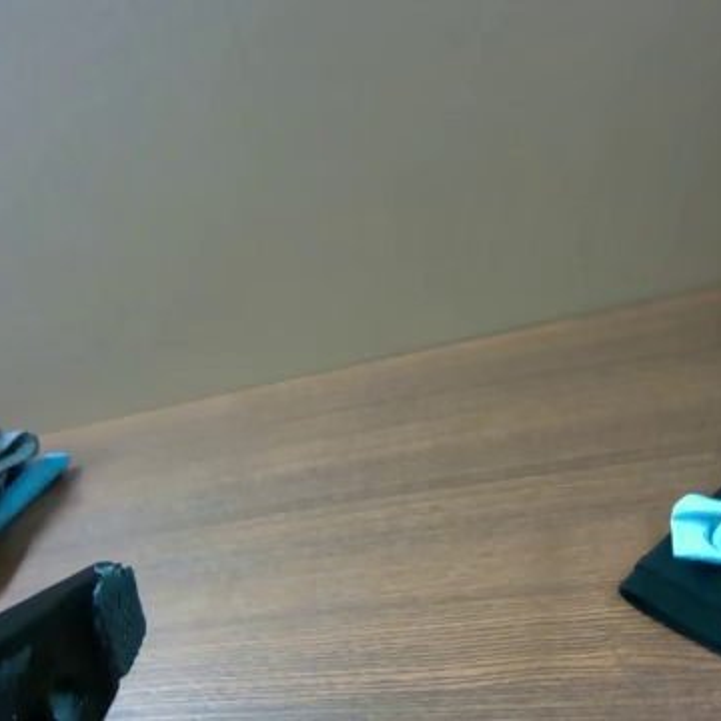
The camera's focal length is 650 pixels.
> Is the black garment at pixel 681,591 on the left or right of the gripper as seen in the photo?
right
